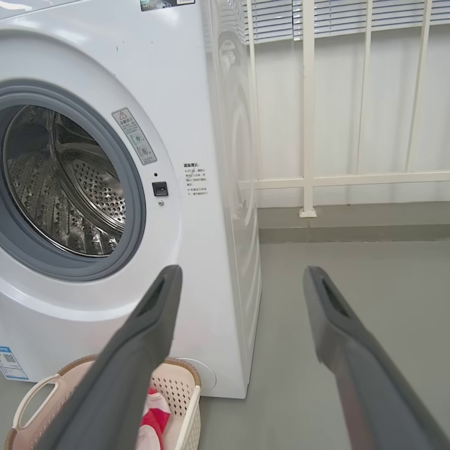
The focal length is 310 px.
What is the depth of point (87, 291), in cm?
61.4
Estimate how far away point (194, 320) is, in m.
0.577
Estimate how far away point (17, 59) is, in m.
0.435
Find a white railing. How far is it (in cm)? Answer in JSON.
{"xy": [415, 177], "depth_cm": 131.4}
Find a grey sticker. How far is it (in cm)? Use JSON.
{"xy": [123, 117], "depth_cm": 45.1}
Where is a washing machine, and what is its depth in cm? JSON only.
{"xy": [48, 177], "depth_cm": 86.5}
